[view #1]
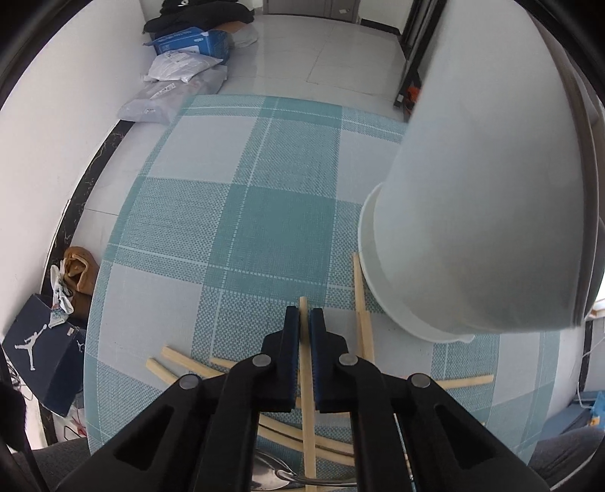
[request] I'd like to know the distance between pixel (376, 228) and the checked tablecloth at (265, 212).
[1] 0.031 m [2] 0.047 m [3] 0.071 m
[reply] [3] 0.071 m
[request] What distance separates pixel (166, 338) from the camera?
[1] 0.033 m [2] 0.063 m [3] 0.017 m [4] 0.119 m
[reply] [4] 0.119 m
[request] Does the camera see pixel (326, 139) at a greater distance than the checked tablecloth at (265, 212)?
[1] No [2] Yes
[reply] [2] Yes
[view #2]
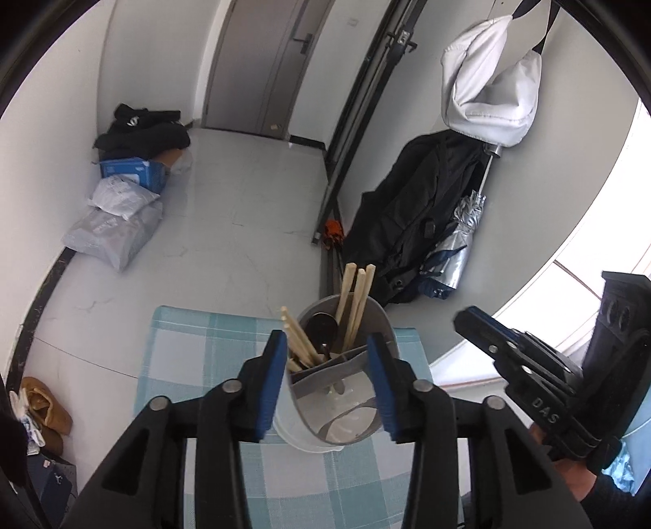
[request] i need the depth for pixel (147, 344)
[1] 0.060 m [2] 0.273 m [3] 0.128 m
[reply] [2] 0.273 m
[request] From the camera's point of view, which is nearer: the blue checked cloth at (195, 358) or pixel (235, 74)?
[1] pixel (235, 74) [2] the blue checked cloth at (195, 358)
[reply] [2] the blue checked cloth at (195, 358)
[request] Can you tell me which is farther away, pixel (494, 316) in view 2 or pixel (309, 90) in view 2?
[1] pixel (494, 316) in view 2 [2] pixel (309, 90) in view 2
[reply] [2] pixel (309, 90) in view 2
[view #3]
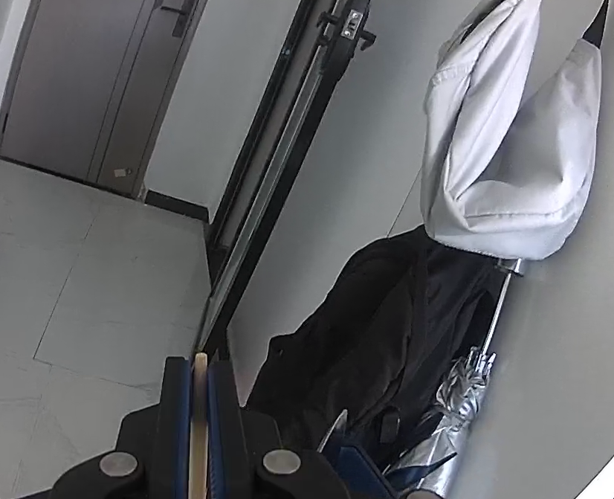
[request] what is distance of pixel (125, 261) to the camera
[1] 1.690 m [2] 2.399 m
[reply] [1] 1.690 m
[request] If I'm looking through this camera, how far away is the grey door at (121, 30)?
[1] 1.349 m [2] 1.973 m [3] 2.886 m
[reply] [2] 1.973 m
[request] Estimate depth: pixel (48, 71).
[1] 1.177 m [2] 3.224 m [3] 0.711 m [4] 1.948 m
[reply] [4] 1.948 m
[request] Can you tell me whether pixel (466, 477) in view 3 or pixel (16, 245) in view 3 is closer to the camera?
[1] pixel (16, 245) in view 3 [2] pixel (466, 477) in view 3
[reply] [2] pixel (466, 477) in view 3
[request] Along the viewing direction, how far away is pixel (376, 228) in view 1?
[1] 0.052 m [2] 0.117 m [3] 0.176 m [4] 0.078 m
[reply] [2] 0.117 m
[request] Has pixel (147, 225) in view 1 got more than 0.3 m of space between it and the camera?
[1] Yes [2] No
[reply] [2] No
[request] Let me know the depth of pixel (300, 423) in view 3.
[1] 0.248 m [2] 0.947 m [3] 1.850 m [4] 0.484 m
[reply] [4] 0.484 m
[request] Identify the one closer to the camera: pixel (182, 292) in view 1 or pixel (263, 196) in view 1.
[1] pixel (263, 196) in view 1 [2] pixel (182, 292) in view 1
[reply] [2] pixel (182, 292) in view 1
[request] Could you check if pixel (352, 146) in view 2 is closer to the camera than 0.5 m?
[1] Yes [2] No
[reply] [2] No
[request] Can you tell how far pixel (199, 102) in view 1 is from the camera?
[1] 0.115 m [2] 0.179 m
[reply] [2] 0.179 m
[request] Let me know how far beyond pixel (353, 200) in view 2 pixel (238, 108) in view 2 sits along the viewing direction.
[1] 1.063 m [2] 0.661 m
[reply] [2] 0.661 m
